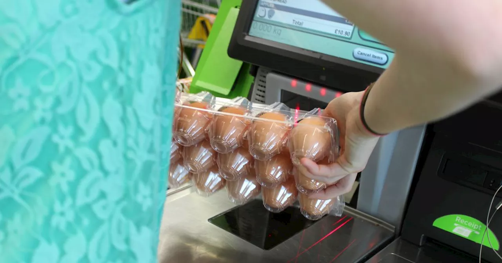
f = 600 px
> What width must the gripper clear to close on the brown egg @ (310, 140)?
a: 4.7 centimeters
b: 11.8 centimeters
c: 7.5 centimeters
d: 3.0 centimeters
a: 4.7 centimeters
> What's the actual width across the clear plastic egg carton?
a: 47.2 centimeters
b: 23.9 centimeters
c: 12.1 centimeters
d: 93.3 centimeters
c: 12.1 centimeters
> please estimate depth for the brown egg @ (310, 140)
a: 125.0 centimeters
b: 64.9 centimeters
b: 64.9 centimeters
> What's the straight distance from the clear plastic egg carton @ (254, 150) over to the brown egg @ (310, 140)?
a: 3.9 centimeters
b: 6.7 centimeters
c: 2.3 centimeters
b: 6.7 centimeters
